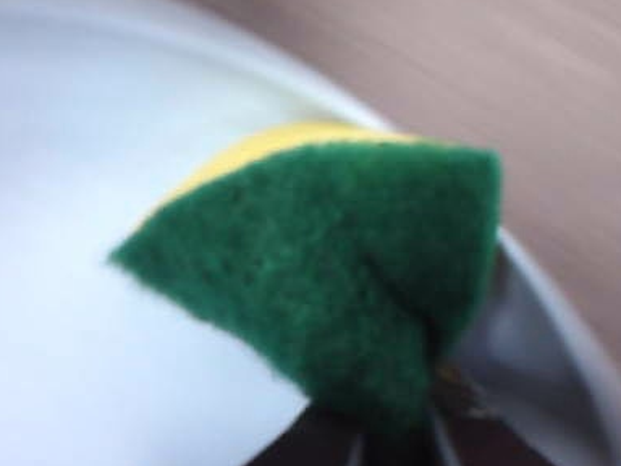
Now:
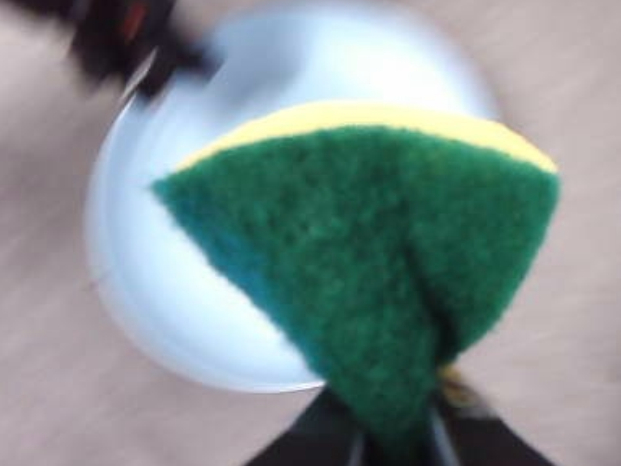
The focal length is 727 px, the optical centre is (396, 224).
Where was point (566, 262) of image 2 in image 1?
hidden
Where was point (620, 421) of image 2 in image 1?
out of view
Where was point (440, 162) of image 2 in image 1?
moved
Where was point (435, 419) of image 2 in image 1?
on the gripper
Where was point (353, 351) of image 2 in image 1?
moved
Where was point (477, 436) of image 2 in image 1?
on the gripper
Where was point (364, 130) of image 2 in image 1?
moved
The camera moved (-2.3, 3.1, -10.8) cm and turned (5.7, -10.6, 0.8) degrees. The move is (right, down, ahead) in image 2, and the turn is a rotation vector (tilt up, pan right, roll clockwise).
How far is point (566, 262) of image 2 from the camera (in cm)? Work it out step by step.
Same point in image 1: hidden, so can't triangulate
Estimated depth ≈ 36.6 cm
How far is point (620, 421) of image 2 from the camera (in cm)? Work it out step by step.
Same point in image 1: out of view, so can't triangulate
Estimated depth ≈ 32.8 cm
